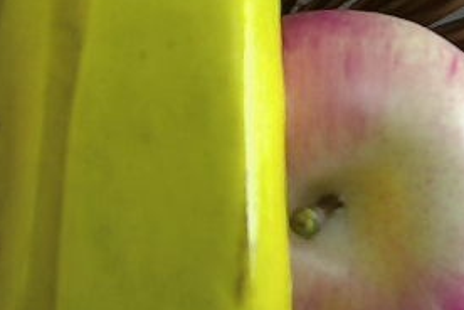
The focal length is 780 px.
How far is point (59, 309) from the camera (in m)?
0.14
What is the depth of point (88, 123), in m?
0.14
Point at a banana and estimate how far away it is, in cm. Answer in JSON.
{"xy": [205, 206], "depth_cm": 12.4}
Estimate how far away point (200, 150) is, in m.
0.13
